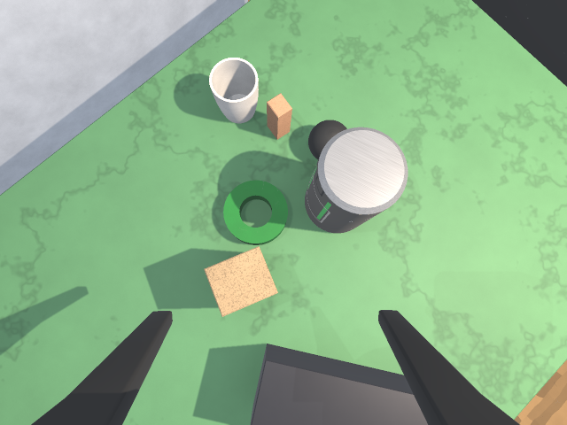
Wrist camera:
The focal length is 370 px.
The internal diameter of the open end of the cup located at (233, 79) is 1.6 in.
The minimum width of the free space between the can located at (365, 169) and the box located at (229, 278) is 2.4 in.
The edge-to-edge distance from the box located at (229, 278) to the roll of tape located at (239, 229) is 0.4 in.
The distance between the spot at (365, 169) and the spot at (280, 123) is 4.9 in.
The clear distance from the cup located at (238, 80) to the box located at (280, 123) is 0.6 in.
